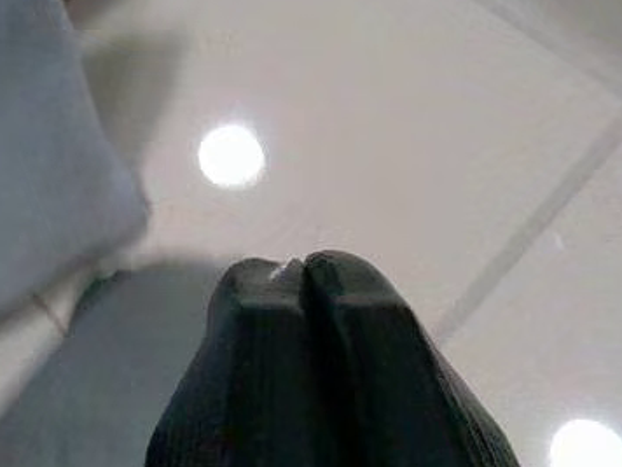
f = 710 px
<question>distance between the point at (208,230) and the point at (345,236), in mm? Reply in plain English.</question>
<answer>Straight-line distance, the point at (208,230) to the point at (345,236): 128 mm.</answer>
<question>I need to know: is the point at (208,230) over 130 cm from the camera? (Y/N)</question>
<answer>N</answer>
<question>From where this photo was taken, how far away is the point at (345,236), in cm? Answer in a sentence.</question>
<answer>The z-distance from the camera to the point at (345,236) is 67.5 cm.</answer>
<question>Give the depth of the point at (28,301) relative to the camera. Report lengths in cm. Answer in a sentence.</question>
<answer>The range from the camera to the point at (28,301) is 59.0 cm.</answer>
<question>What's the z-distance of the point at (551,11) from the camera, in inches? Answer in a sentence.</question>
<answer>The z-distance from the camera to the point at (551,11) is 32.3 in.</answer>
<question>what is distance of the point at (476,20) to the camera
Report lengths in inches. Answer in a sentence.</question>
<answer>The estimated depth of the point at (476,20) from the camera is 31.8 in.</answer>
